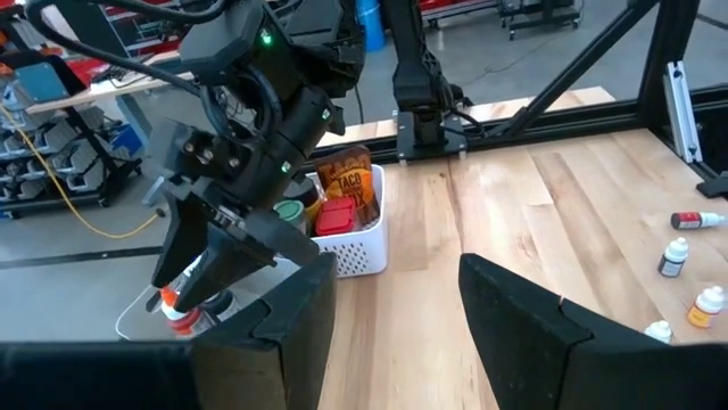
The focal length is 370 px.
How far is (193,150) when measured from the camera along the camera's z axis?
0.25 meters

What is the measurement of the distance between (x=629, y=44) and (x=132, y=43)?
5173 mm

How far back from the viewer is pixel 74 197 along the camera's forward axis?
8.408ft

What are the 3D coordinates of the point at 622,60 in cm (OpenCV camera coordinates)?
(187.2, -107.7, 266.6)

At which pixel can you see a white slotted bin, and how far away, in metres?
(358, 256), 0.464 metres

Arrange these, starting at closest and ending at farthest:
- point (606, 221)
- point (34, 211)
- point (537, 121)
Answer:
1. point (606, 221)
2. point (537, 121)
3. point (34, 211)

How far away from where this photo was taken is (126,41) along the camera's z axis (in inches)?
172.23

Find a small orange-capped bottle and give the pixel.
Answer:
(168,309)

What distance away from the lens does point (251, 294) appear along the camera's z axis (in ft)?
1.66

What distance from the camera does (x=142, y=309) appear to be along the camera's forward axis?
1.412 ft

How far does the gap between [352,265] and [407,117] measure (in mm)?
404

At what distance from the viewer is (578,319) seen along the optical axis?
0.214 feet

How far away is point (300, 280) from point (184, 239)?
0.26 metres

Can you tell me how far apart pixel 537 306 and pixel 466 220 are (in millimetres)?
478

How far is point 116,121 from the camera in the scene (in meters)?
3.06

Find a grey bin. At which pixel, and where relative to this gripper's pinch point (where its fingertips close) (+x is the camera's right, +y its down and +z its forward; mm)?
[138,325], offset (-273, 115, 310)

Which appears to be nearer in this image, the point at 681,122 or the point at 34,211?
the point at 681,122

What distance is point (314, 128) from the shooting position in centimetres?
31.8

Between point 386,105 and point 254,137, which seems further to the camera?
point 386,105

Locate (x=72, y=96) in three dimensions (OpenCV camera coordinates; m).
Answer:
(-1.662, -0.631, 2.053)
